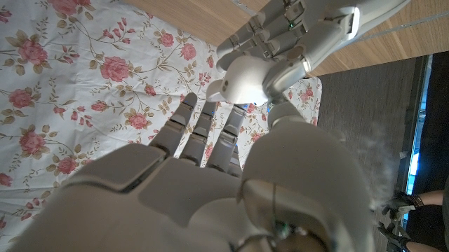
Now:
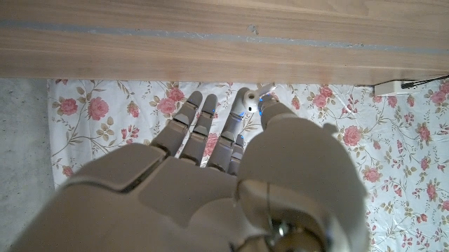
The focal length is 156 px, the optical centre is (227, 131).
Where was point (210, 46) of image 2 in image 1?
out of view
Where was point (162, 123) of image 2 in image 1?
[52, 21]
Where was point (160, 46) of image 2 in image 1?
out of view
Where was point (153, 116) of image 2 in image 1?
[38, 7]
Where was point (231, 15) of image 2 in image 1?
out of view
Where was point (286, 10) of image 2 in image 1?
out of view
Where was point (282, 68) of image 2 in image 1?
[195, 12]
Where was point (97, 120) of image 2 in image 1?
out of view
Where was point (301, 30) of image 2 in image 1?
out of view
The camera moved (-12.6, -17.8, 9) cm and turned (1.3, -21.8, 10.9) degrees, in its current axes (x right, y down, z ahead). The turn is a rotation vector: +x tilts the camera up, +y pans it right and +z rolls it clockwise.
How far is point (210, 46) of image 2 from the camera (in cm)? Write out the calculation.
In image 1: out of view, so can't triangulate
Depth ≈ 31.5 cm
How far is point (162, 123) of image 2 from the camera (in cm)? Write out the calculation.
In image 1: (52, 21)
Lens distortion: small, but non-square pixels can throw off triangulation
Depth ≈ 54.3 cm
